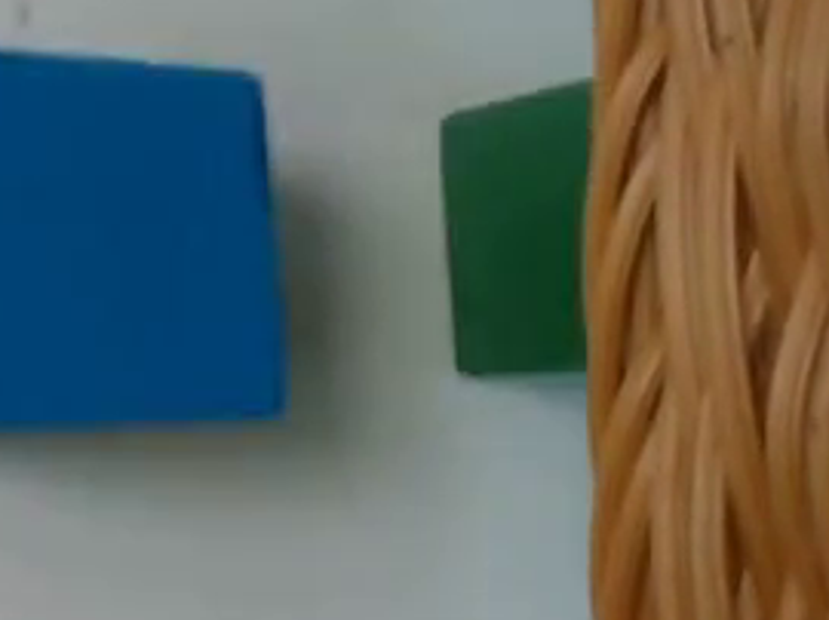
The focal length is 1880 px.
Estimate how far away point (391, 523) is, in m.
0.34
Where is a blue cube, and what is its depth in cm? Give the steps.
Location: (50, 244)
Opposite edges: (42, 56), (56, 424)
Size in pixels = √((56 - 42)² + (424 - 56)²) = 368 px
Real size ≈ 5.1 cm
Distance = focal length × real size / size in pixels = 1880 × 5.1 / 368 = 26.1 cm
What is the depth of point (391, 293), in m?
0.35
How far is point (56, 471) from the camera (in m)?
0.31
